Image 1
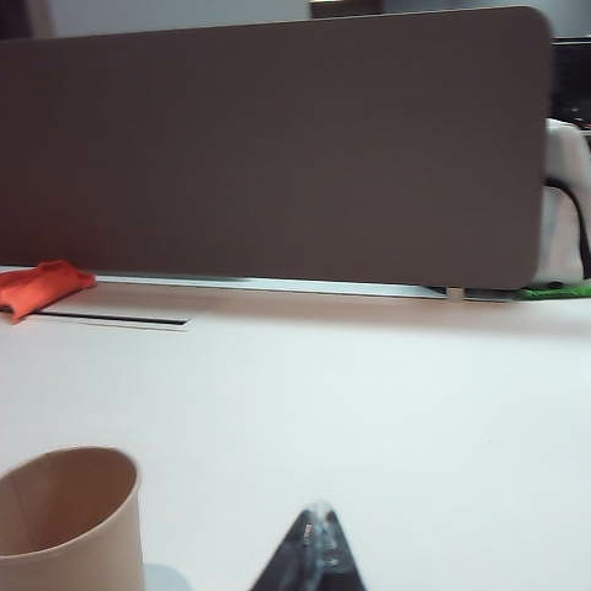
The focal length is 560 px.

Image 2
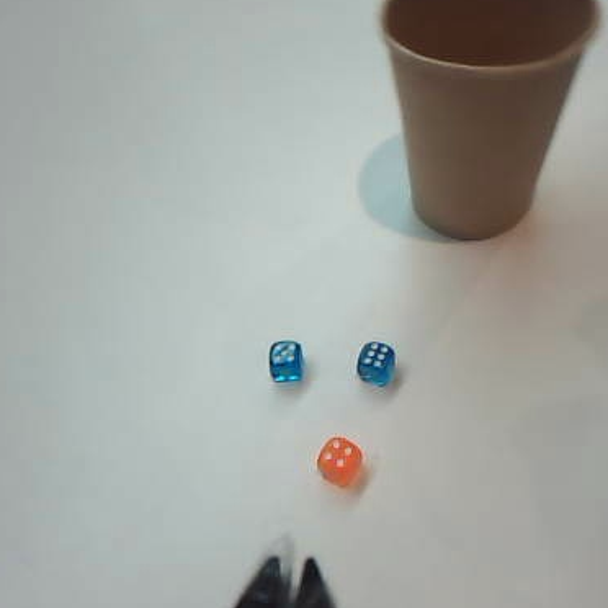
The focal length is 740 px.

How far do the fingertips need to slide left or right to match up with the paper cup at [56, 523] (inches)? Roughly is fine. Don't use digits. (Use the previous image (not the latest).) Left: six inches.
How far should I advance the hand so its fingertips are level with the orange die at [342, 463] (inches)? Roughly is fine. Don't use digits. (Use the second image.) Five inches.
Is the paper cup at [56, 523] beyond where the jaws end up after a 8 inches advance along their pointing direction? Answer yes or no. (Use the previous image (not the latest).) No.
